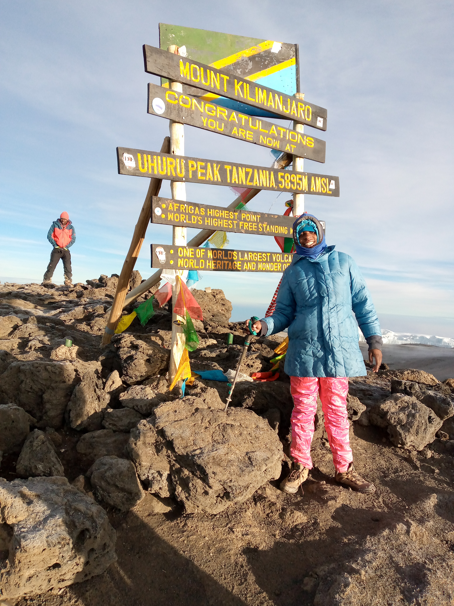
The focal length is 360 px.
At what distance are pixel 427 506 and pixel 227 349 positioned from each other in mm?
2675

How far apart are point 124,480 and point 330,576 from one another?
1.49 metres

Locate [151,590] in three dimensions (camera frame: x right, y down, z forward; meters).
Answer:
(-0.45, 1.69, 2.14)

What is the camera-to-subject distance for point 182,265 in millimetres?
4047

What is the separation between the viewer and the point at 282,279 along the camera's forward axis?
3582 millimetres

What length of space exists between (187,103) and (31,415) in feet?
11.9

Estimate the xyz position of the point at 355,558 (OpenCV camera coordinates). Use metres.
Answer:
(0.82, 1.63, 2.32)

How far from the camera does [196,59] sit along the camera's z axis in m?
4.30

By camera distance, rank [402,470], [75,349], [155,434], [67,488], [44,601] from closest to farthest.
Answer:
[44,601] → [67,488] → [155,434] → [402,470] → [75,349]

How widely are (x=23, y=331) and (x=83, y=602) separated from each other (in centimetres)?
403

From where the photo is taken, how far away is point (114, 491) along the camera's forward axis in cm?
264

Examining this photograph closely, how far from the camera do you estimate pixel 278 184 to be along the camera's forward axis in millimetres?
4648

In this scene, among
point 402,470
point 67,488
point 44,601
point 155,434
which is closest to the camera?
point 44,601

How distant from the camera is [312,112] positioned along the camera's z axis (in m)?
4.91

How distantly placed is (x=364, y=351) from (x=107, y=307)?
277 inches

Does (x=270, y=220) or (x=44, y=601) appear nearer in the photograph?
(x=44, y=601)

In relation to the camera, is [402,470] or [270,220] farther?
[270,220]

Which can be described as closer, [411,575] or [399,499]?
[411,575]

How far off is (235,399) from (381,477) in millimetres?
1547

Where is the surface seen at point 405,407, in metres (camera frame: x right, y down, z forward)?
(1.91, 1.12, 3.89)

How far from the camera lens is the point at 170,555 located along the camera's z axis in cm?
236

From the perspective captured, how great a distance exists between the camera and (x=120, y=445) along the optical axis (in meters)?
3.17

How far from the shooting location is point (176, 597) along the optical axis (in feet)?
6.97
